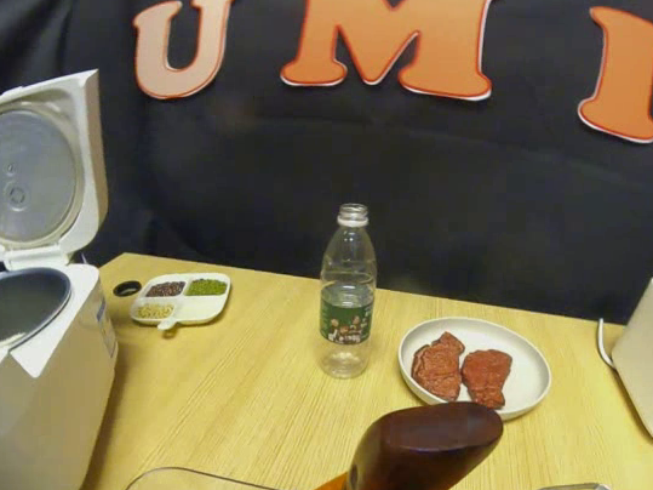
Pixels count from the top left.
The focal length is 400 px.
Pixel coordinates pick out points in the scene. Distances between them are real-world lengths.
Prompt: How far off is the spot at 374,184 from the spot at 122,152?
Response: I'd say 634 mm.

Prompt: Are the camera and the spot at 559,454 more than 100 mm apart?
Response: Yes

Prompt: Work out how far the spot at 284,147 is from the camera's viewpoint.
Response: It's 712 mm away.

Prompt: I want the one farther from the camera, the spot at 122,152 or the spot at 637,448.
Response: The farther one is the spot at 122,152.

